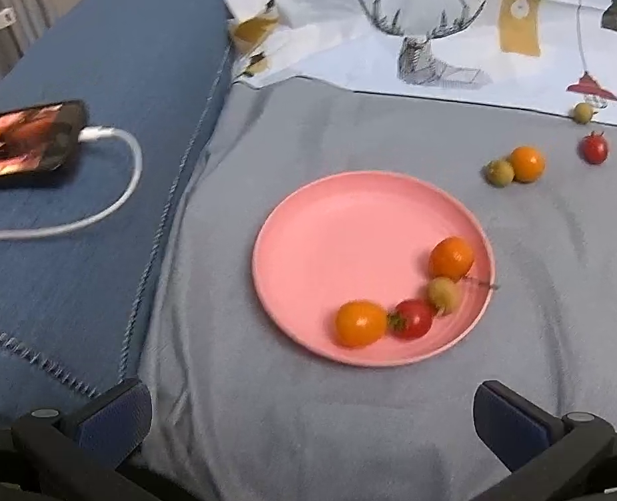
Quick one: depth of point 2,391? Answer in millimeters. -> 231
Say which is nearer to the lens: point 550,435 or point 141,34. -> point 550,435
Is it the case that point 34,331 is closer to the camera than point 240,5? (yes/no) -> Yes
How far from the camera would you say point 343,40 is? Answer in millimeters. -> 662
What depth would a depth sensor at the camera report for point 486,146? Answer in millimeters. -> 528
